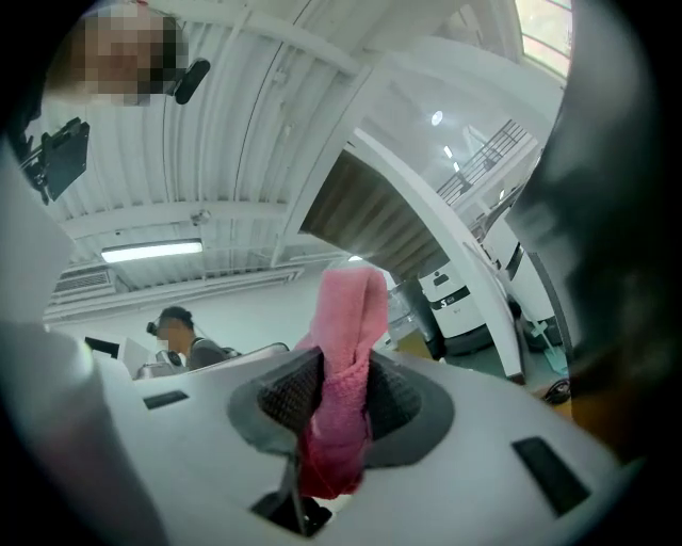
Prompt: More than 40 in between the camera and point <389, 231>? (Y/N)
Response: Y

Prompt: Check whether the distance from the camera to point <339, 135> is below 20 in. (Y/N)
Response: N

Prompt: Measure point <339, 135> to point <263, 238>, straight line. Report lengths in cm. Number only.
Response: 177.7

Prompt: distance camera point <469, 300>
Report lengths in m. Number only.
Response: 1.301

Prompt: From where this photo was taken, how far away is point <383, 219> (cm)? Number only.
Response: 226.4

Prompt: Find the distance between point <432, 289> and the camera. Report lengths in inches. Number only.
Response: 63.5

